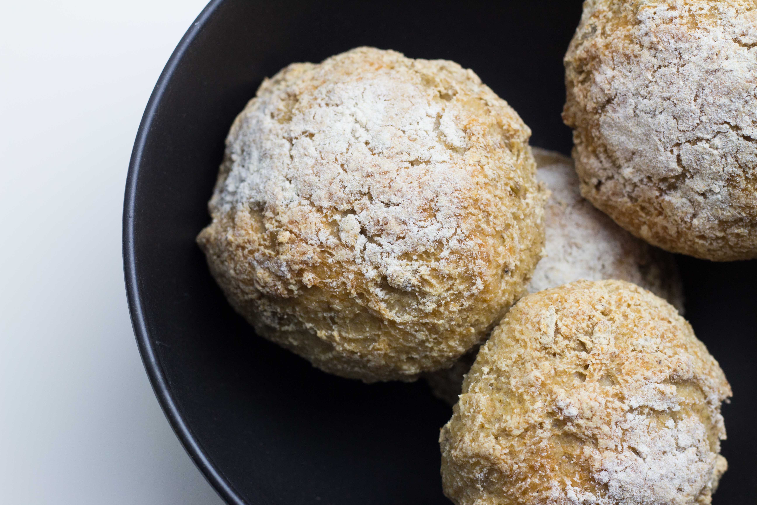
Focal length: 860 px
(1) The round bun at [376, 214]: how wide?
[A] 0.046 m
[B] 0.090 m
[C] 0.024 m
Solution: [B] 0.090 m
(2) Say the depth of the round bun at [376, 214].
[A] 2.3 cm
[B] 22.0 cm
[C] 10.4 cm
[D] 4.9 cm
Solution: [B] 22.0 cm
